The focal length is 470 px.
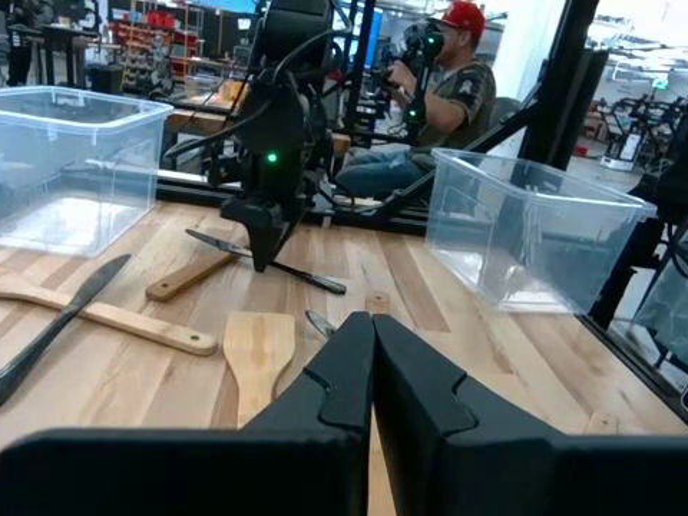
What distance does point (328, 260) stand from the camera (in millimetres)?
562

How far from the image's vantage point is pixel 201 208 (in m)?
0.666

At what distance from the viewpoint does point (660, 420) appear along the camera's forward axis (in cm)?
38.0

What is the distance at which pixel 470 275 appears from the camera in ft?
1.956

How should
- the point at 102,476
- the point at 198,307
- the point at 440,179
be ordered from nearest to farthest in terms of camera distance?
1. the point at 102,476
2. the point at 198,307
3. the point at 440,179

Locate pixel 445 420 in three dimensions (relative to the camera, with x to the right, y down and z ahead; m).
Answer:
(0.013, 0.021, 0.061)

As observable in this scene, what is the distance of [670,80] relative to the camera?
356.3 cm

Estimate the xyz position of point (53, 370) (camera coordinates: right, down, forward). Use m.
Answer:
(-0.197, 0.076, 0.306)

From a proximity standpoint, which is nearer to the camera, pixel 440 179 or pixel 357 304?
pixel 357 304

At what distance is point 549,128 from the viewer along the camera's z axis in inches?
30.40

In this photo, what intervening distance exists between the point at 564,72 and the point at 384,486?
69.4 cm

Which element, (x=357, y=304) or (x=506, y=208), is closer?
(x=357, y=304)

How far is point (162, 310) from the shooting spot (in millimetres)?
401

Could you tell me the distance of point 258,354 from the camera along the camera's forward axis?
0.359 m

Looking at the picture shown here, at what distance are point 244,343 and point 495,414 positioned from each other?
0.326 metres

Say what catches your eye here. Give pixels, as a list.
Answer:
- person (452, 69)

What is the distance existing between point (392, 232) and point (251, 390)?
0.438 meters

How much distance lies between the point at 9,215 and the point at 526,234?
56.4 centimetres
